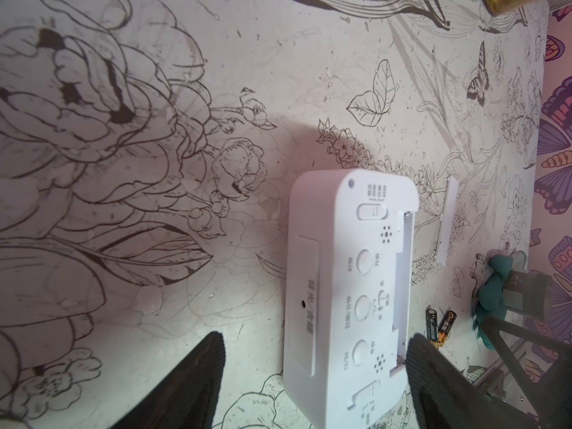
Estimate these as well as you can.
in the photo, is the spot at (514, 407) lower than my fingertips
Yes.
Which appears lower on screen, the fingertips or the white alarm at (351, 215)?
The fingertips are lower in the image.
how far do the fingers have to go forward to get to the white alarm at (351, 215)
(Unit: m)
About 0.043 metres along the axis.
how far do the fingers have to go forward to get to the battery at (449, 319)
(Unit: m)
About 0.146 metres along the axis.
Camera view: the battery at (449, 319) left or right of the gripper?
Right.
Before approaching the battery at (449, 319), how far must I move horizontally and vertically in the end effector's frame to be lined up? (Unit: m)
Go 0.164 metres to the right and 0.159 metres down.
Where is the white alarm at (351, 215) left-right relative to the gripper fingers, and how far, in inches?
My estimate is 0.7 inches to the right.
